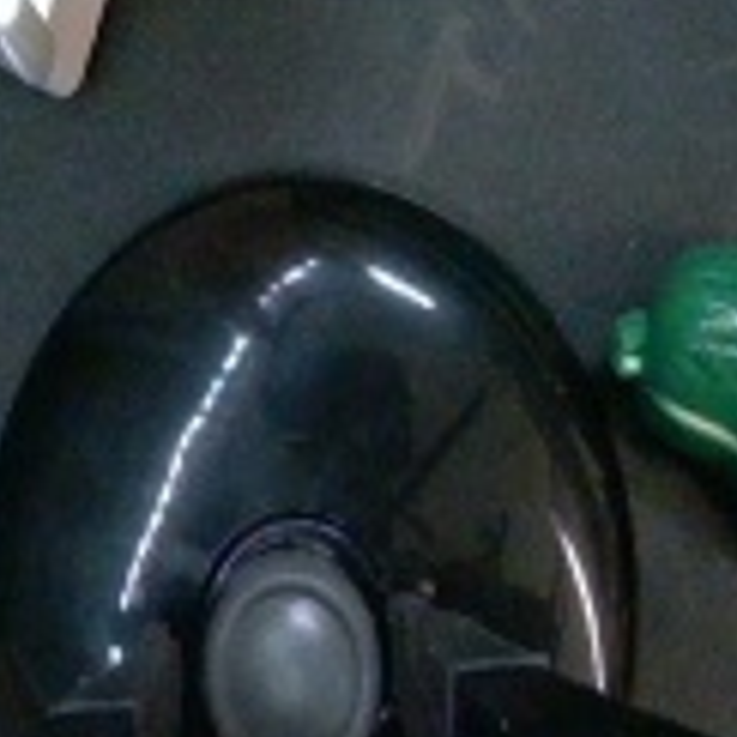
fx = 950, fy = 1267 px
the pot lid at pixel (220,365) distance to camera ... 15.1 centimetres.
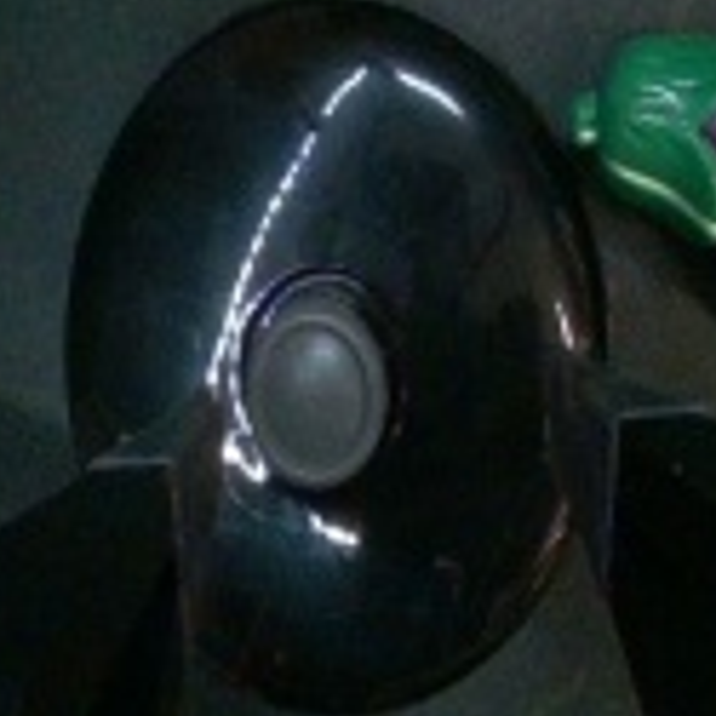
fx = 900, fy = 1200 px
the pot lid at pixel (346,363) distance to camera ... 16.1 centimetres.
